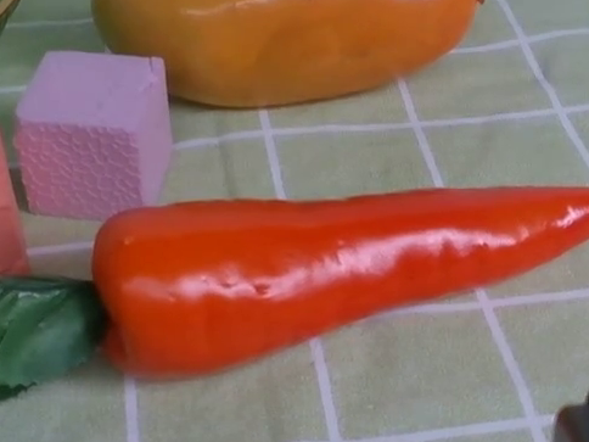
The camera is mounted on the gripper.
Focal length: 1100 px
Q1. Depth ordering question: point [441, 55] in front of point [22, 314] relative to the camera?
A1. no

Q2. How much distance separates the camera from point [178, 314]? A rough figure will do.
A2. 26 centimeters

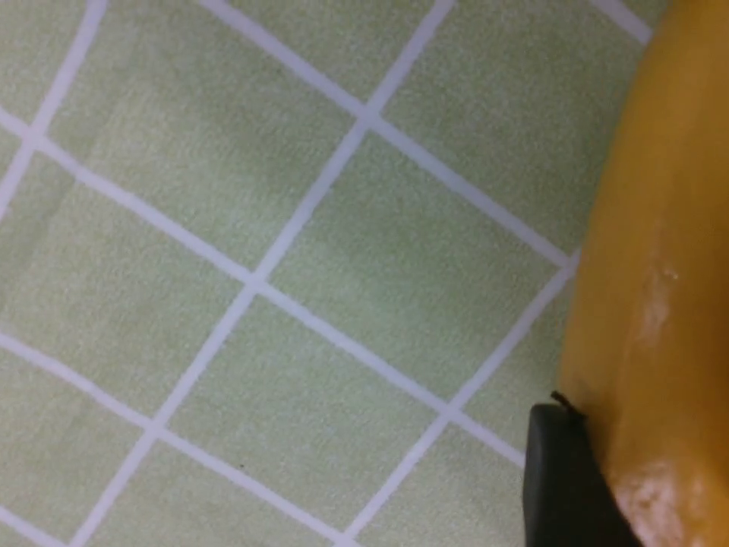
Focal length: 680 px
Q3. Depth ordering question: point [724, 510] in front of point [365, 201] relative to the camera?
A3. yes

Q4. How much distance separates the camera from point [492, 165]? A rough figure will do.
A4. 13 centimeters

